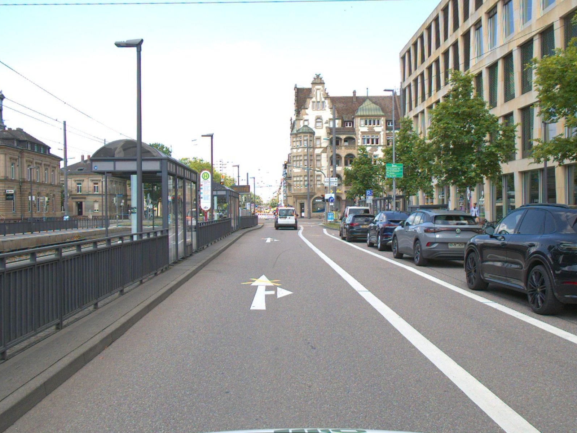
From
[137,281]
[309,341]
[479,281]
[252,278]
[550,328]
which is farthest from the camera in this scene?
[252,278]

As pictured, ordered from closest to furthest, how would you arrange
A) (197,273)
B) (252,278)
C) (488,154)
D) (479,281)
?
(479,281), (252,278), (197,273), (488,154)

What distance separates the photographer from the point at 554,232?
353 inches

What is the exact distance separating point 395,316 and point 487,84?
3697 centimetres

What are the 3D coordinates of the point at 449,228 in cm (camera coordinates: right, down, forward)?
(450, 31, 1621)

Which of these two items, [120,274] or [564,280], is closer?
[564,280]

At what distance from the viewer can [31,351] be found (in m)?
5.84

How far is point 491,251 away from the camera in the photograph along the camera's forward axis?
36.4ft

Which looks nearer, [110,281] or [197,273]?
[110,281]

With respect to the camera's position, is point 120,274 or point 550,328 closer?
point 550,328

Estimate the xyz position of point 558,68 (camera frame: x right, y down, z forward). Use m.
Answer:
(7.07, -3.68, 15.20)

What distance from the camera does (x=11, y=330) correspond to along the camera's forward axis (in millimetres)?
5489

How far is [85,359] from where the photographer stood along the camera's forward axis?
573cm

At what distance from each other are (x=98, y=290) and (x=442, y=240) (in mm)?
10749

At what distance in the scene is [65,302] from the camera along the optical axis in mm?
6900

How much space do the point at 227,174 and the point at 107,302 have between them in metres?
55.8

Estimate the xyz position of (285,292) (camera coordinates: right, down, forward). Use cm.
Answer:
(-5, 136, 1095)

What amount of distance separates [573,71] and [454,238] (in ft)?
16.7

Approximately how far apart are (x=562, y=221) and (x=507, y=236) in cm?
162

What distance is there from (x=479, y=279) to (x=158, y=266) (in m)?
6.71

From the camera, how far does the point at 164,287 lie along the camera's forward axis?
35.4 feet

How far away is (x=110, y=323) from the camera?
7.34m

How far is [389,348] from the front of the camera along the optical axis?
259 inches
